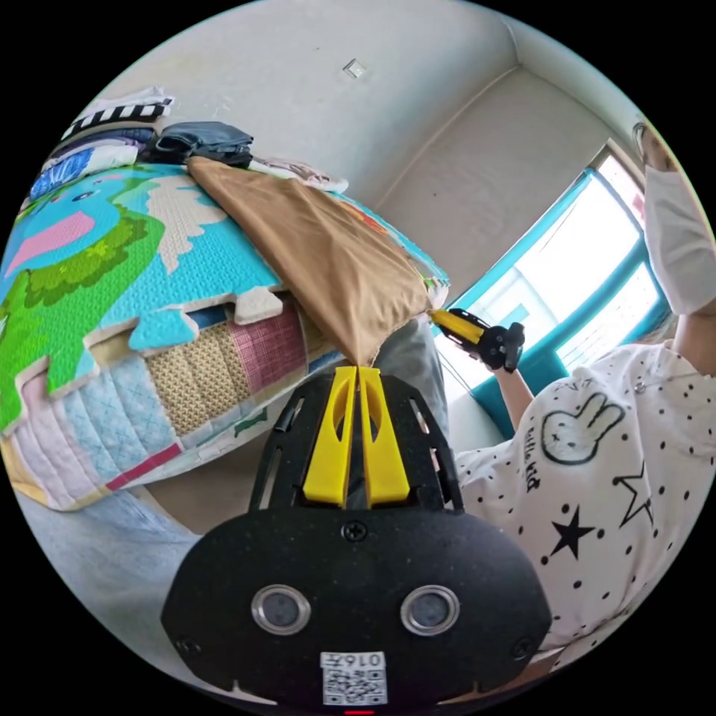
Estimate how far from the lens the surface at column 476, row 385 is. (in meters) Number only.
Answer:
2.087
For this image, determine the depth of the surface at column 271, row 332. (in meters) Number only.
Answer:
0.212
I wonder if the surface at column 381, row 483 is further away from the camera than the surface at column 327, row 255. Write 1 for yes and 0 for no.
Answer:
0
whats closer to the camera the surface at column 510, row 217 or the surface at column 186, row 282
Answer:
surface at column 186, row 282
